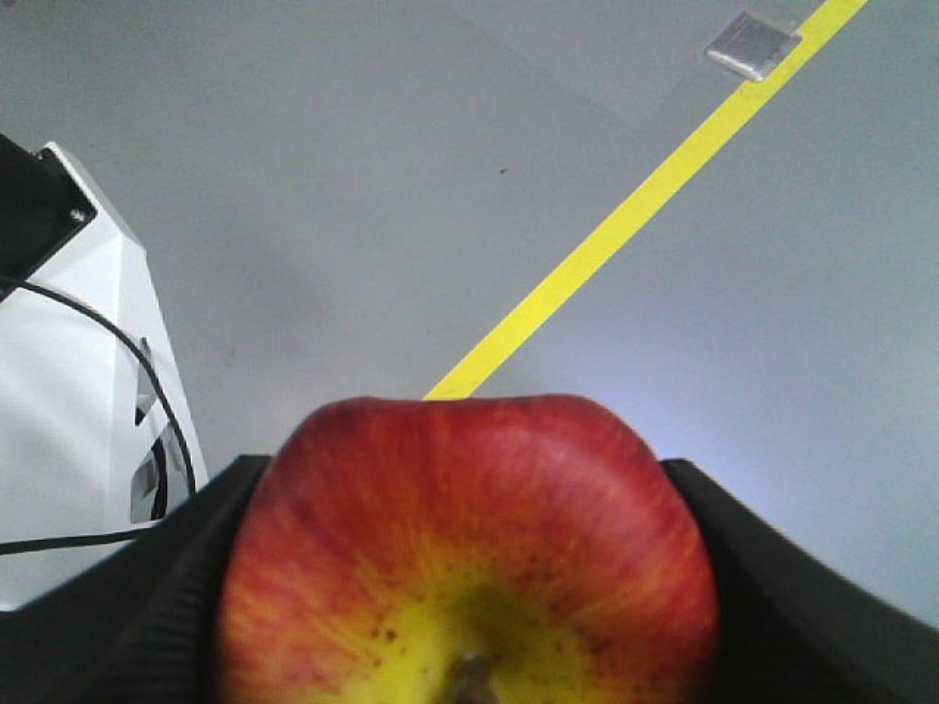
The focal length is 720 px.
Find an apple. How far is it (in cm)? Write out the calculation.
Pixel: (471, 550)
Opposite edges: (234, 549), (704, 549)
Size in pixels = 704 − 234 = 470 px
Real size ≈ 6.1 cm
Distance from the camera = focal length × real size ÷ size in pixels = 720 × 6.1 ÷ 470 = 9.3 cm
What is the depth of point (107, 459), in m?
0.512
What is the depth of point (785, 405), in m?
1.044
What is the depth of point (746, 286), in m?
1.127
